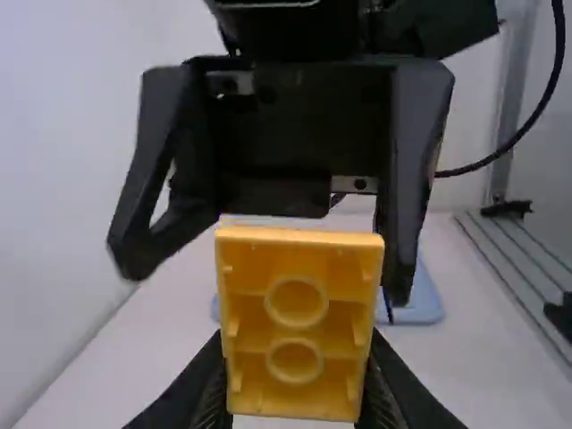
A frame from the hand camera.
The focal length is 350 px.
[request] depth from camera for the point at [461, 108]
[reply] ~848 millimeters
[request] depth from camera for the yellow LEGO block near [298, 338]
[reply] ~72 millimeters
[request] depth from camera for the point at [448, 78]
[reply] ~114 millimeters
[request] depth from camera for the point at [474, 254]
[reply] ~734 millimeters
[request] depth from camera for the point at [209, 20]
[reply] ~815 millimeters
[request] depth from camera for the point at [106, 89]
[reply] ~633 millimeters
